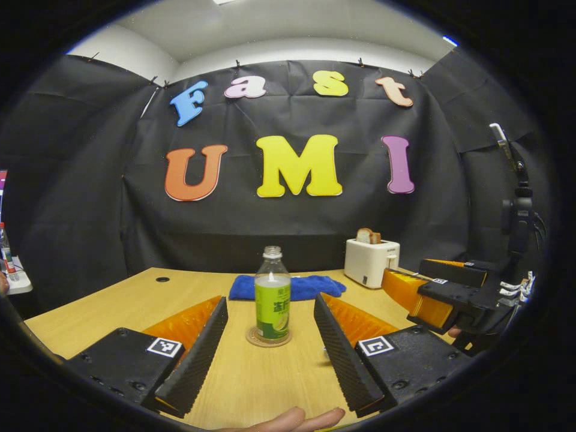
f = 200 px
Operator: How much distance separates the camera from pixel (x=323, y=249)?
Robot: 72.1 cm
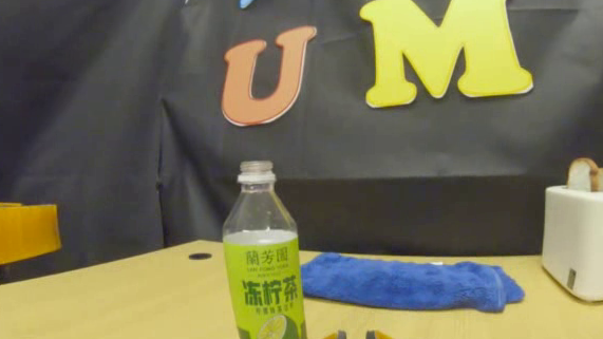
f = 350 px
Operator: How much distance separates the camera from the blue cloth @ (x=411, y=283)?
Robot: 47.8 cm
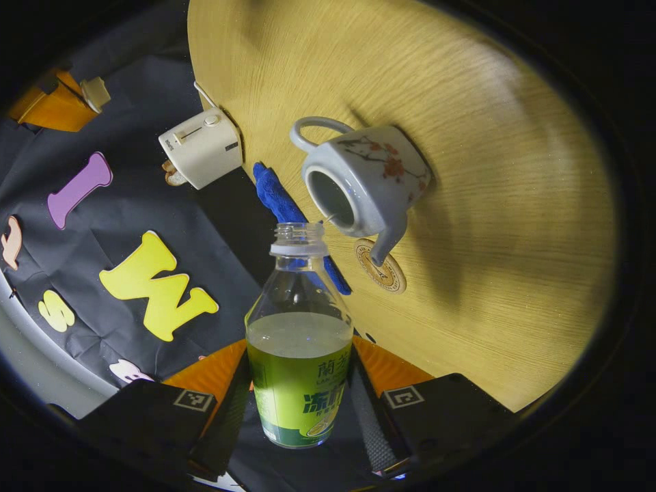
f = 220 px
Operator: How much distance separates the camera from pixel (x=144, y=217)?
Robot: 43.5 cm
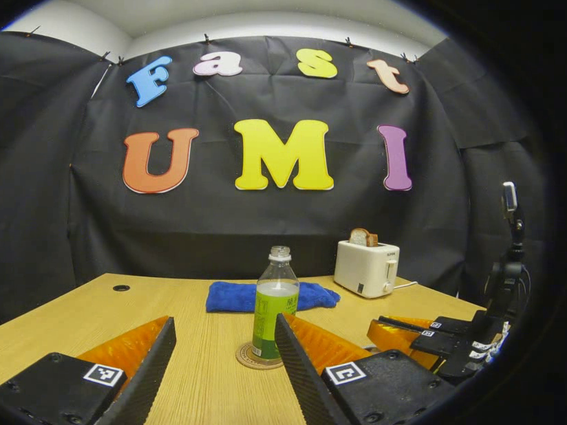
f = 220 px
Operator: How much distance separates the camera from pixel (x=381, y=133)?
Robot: 76.2 cm
